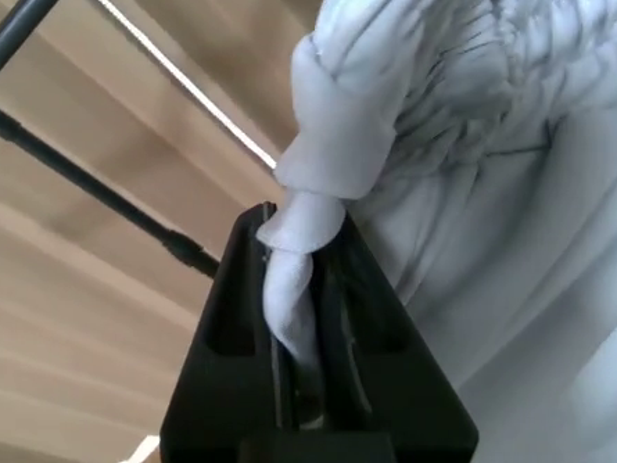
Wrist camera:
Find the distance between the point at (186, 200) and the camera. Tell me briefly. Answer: Looking through the camera, the point at (186, 200) is about 0.797 m away.
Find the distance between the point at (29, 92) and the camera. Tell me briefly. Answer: Looking through the camera, the point at (29, 92) is about 0.593 m away.
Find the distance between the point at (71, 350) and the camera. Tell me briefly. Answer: Looking through the camera, the point at (71, 350) is about 0.997 m away.
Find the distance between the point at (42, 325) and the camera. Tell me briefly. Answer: Looking through the camera, the point at (42, 325) is about 0.915 m away.
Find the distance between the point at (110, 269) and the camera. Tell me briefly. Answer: Looking through the camera, the point at (110, 269) is about 0.876 m away.
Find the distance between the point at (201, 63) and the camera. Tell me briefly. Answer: Looking through the camera, the point at (201, 63) is about 0.663 m away.
